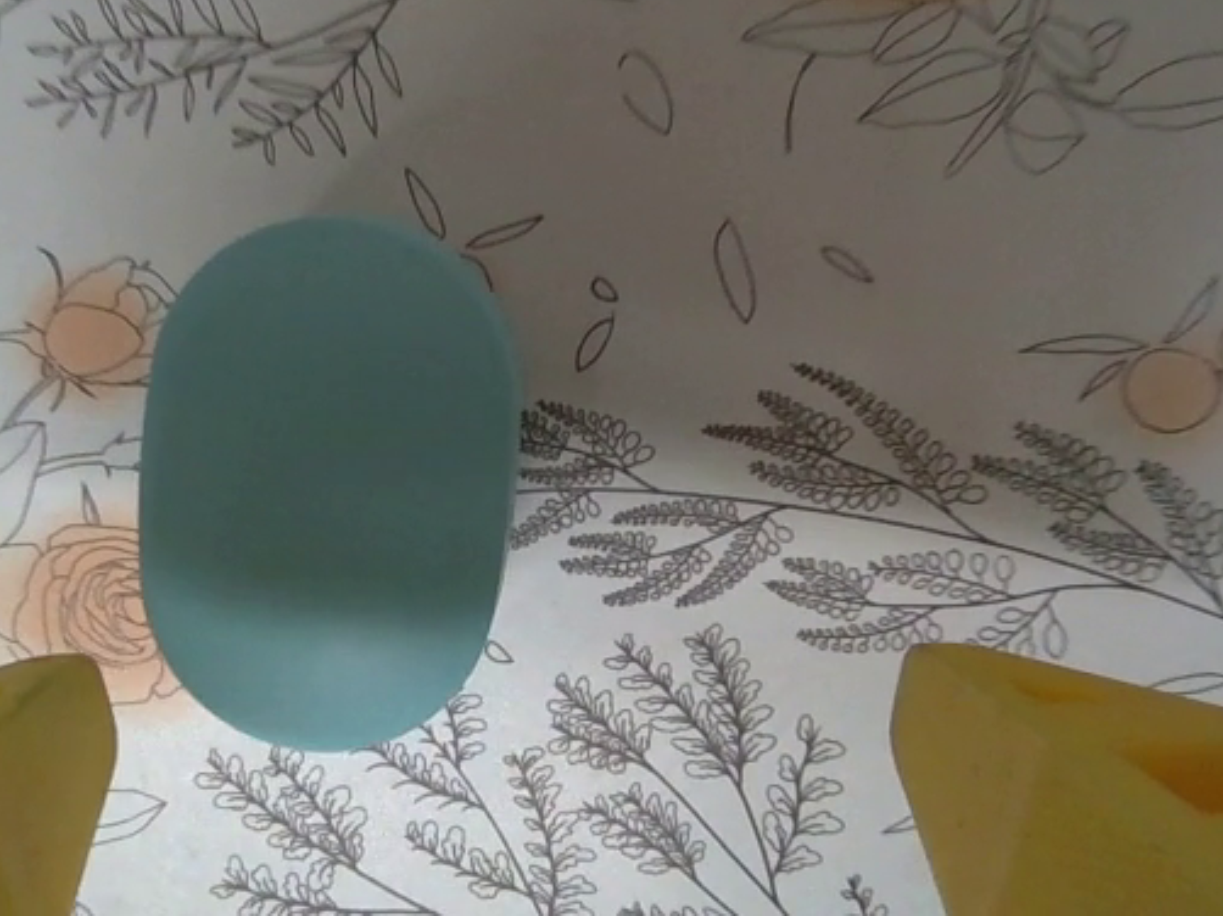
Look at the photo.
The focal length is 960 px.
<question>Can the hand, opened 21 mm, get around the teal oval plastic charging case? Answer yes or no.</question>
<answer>no</answer>
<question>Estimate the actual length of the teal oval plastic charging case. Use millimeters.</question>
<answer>57 mm</answer>
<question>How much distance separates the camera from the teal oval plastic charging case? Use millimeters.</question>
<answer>94 mm</answer>
